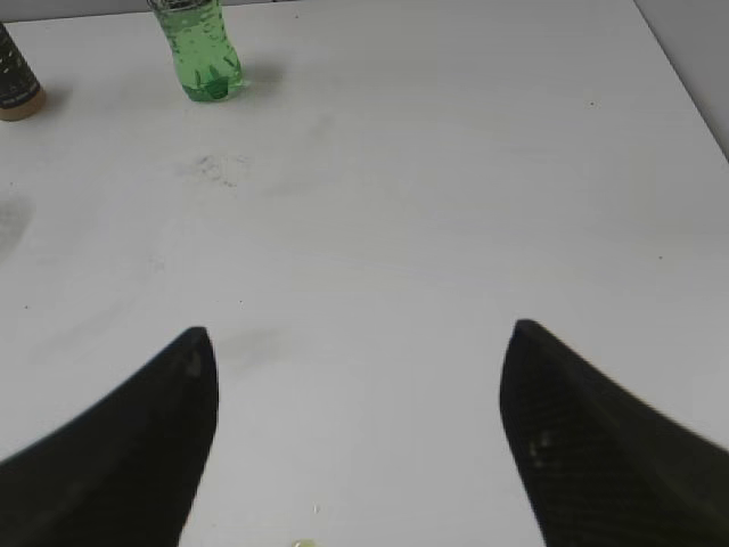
Please give distance of the surface at (125,341) from the surface at (338,161). Measure in metres.
0.220
What depth does the camera see the surface at (338,161) at? Measure in metres.
0.481
So is the surface at (243,263) further from the camera than 0.8 metres, would you say?
No
